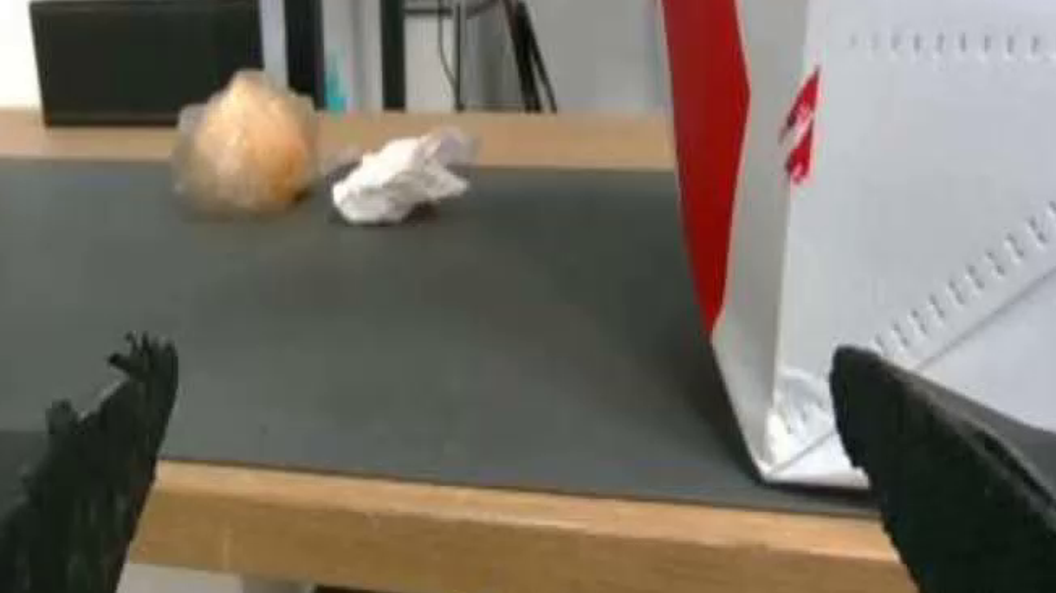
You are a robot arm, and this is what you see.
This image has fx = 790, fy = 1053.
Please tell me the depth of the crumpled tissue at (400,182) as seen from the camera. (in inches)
The crumpled tissue at (400,182) sits about 18.3 in away.
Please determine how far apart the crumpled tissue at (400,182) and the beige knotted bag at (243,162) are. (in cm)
About 10.1 cm apart.
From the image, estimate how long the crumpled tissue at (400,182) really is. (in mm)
It comes to about 98 mm.
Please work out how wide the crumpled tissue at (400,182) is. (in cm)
roughly 4.3 cm
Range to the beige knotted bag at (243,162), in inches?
19.1 in, roughly.
